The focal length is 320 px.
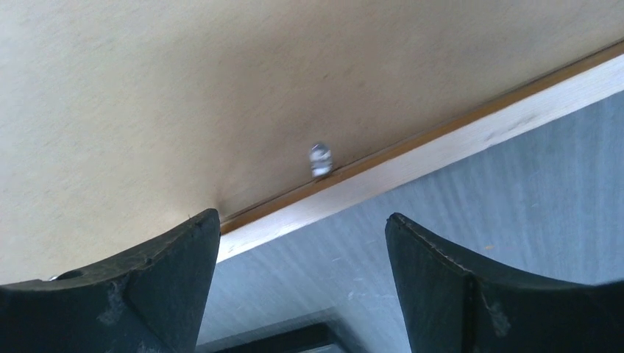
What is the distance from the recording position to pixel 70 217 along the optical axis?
157 millimetres

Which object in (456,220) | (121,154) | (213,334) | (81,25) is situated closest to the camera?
(81,25)

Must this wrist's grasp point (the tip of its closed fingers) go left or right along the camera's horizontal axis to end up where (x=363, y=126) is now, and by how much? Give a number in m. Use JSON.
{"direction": "right", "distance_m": 0.026}

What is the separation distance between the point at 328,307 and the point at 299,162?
131 mm

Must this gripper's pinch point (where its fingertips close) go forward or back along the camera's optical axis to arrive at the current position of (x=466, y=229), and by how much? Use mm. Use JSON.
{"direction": "forward", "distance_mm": 32}

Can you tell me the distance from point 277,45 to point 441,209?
0.120 metres

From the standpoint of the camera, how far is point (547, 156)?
5.99 inches

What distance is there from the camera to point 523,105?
0.121 m

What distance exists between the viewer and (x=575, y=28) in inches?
4.38

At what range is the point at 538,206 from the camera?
17.2 centimetres

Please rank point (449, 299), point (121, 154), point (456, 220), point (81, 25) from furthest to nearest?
point (456, 220), point (121, 154), point (81, 25), point (449, 299)

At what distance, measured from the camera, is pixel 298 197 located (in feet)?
0.485

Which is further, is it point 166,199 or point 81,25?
point 166,199

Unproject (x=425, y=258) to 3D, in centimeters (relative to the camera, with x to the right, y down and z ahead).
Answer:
(3.7, 2.5, 10.0)

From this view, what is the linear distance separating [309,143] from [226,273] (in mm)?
111

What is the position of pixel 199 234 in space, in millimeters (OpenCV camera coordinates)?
(-42, 21, 121)

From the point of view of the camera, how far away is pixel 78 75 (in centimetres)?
11.5

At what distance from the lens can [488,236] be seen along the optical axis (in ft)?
0.609

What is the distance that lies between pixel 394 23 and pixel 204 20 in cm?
6.4

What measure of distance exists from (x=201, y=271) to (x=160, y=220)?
5.1cm

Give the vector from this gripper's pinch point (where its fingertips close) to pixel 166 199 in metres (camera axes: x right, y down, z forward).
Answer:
(-0.065, -0.009, 0.002)

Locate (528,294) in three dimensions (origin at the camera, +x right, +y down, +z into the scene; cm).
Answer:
(3.8, 2.0, 5.4)

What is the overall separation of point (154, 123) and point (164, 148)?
1.1 centimetres

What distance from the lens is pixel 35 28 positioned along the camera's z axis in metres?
0.106

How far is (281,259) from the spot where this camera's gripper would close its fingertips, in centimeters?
5.4

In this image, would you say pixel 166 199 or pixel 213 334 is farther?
pixel 213 334
